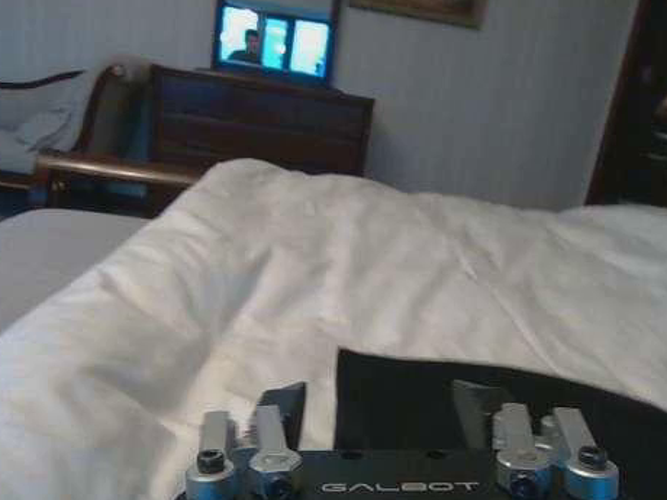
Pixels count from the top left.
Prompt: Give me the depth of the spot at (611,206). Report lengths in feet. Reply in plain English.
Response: The camera is separated from the spot at (611,206) by 5.6 feet.

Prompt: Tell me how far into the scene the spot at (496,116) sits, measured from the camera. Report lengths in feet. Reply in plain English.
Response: The distance between the lens and the spot at (496,116) is 11.7 feet.

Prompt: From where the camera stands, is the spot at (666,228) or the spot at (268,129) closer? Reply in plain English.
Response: Comparing the spot at (666,228) with the spot at (268,129), the nearer to the camera is the spot at (666,228).

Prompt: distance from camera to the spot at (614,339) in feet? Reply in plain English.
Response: The distance between the lens and the spot at (614,339) is 2.1 feet.

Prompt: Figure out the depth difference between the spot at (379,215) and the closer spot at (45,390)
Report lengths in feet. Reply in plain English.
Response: Along the depth axis, the spot at (379,215) lies beyond the spot at (45,390) by 2.6 feet.

